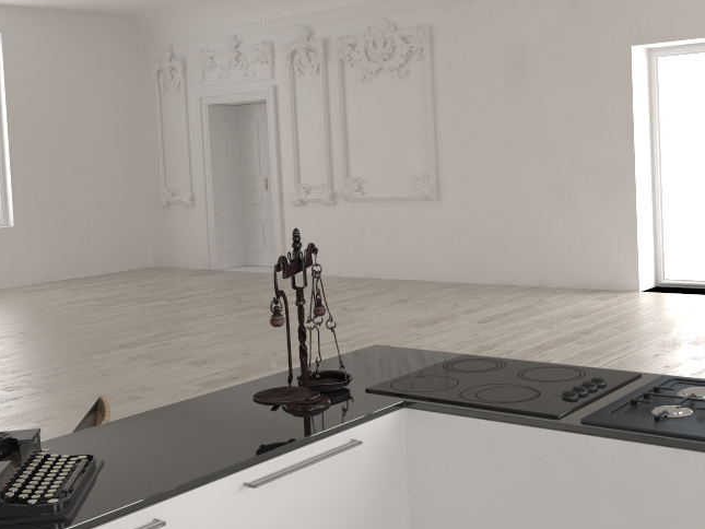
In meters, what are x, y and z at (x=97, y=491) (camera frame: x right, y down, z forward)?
(-0.52, 0.47, 2.09)

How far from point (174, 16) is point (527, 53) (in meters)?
5.90

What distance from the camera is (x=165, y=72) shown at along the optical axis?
14.6 metres

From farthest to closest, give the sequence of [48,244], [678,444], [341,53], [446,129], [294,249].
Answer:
[48,244] > [341,53] > [446,129] > [294,249] > [678,444]

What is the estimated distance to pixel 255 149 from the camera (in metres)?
14.4

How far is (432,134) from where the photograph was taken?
1154 centimetres

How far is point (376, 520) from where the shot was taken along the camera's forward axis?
8.49ft

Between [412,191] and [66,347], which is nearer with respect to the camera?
[66,347]

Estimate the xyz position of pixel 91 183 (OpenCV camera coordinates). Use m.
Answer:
(-3.81, -1.21, 14.49)

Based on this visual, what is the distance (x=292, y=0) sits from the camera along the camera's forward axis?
12.7m

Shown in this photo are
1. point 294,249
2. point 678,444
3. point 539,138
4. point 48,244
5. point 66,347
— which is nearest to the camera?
point 678,444

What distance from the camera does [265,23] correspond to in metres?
13.2

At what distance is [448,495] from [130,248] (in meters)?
13.0

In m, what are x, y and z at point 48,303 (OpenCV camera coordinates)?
(-3.56, 0.44, 11.79)

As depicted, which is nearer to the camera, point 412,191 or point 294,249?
point 294,249

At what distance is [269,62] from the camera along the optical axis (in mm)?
13184

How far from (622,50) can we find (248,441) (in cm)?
852

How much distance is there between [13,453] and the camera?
86.0 inches

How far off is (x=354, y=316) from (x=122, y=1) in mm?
6369

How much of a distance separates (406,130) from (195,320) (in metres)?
3.70

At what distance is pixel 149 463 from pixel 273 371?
5.07 metres

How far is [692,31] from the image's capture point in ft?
30.7

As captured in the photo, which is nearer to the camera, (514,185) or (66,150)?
(514,185)
